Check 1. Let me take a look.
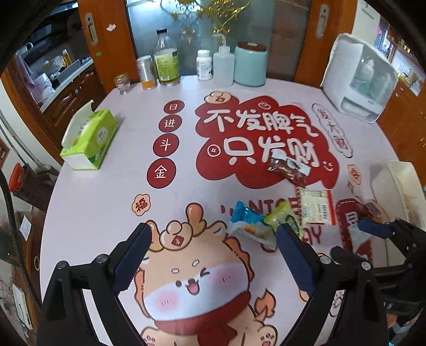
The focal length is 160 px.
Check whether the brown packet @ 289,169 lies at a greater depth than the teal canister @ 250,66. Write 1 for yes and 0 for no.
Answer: 0
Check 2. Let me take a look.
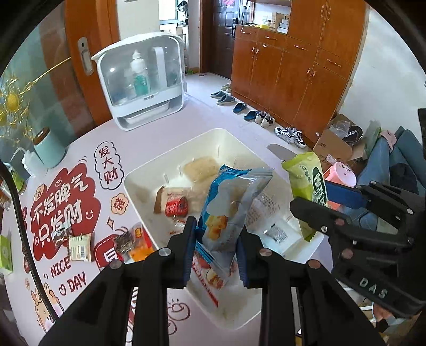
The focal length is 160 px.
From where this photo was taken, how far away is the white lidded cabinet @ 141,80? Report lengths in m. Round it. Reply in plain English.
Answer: Somewhere near 0.40 m.
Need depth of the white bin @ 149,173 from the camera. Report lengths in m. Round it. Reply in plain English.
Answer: Looks like 0.31 m.
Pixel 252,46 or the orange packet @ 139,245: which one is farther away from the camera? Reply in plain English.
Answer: Pixel 252,46 is further.
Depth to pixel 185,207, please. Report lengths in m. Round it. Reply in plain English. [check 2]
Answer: 0.30 m from the camera.
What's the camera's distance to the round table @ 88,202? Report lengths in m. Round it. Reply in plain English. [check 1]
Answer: That's 0.25 m.
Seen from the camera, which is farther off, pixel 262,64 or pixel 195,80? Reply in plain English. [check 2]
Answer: Pixel 195,80, it's more distant.
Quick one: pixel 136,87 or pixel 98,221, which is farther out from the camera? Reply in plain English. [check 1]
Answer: Pixel 136,87, it's more distant.
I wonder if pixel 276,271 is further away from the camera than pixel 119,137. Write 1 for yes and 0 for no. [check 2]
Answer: 0
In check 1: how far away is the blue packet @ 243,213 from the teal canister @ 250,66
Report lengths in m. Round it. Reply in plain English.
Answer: They're about 0.40 m apart.
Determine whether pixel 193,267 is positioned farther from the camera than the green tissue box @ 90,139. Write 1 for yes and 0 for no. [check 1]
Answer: 0
